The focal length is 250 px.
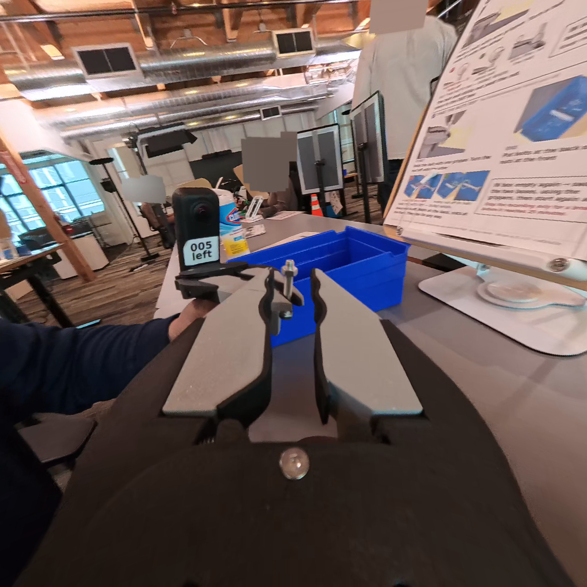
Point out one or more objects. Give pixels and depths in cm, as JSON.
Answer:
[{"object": "blue bin", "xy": [365, 270], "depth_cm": 35.8}, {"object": "white stand", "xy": [483, 237], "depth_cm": 27.3}, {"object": "person", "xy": [403, 79], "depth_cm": 127.0}, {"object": "wipes canister", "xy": [233, 228], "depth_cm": 83.9}, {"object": "bolt", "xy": [288, 287], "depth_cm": 17.0}]

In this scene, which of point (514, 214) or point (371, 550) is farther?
point (514, 214)

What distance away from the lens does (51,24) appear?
3.159 meters

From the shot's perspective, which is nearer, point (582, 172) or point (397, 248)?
point (582, 172)

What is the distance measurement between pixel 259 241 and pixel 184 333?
1.006 metres

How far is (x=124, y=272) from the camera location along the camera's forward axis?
4.511 m

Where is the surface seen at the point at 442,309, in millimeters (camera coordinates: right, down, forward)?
(230, 24, 379)

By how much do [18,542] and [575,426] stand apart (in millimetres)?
519

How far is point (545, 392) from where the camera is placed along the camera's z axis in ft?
0.769

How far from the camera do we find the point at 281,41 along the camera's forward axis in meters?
3.744

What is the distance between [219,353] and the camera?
0.260 feet

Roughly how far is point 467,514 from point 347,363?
40 mm

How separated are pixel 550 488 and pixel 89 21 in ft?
18.756

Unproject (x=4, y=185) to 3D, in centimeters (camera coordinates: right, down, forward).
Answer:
(-525.8, -196.0, 448.0)

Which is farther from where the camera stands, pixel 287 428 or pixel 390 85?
pixel 390 85

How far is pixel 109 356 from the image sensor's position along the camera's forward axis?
33.4 centimetres

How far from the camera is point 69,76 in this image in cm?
313.8

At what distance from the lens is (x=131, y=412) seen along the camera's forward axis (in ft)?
0.205
